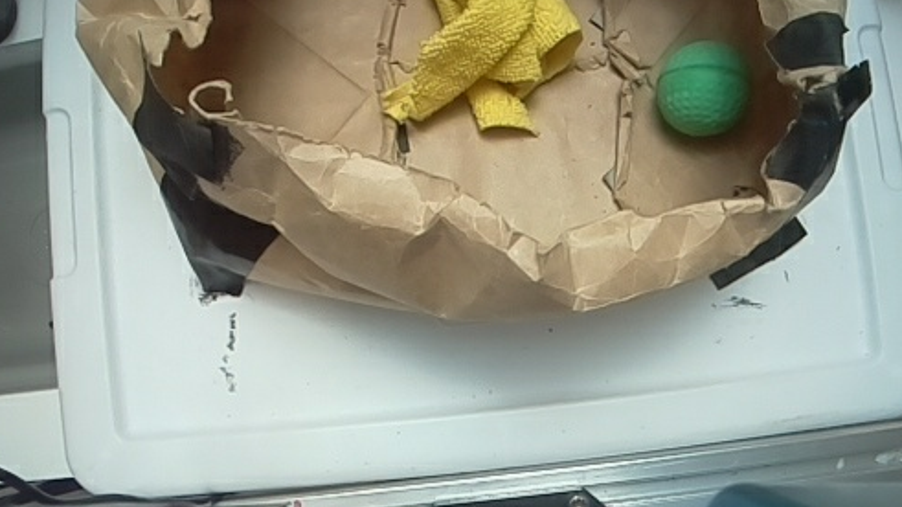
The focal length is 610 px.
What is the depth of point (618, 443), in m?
0.272
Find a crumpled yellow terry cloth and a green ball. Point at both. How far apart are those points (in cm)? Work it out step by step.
Crumpled yellow terry cloth: at (485, 21), depth ≈ 23.9 cm
Green ball: at (704, 87), depth ≈ 25.1 cm
Difference across the image ≈ 9.6 cm
Depth difference = 25.1 - 23.9 = 1.2 cm
Straight-line distance = √(difference across the image² + depth difference²) = √(9.6² + 1.2²) = 9.7 cm
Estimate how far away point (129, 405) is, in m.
0.276
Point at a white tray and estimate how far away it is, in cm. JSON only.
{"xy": [439, 390], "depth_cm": 27.5}
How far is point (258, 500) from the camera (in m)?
0.273
